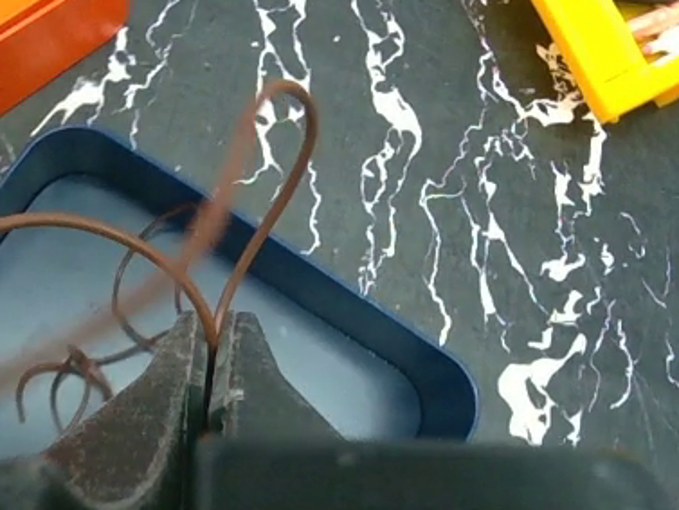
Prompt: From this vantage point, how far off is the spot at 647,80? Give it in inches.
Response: roughly 13.7 inches

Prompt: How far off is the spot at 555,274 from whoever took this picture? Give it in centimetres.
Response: roughly 36.6 centimetres

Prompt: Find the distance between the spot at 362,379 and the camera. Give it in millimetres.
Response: roughly 325 millimetres

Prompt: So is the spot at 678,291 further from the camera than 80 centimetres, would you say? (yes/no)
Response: no

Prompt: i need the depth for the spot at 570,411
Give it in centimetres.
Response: roughly 35.1 centimetres

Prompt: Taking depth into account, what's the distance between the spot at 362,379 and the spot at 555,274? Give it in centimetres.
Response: roughly 10.6 centimetres

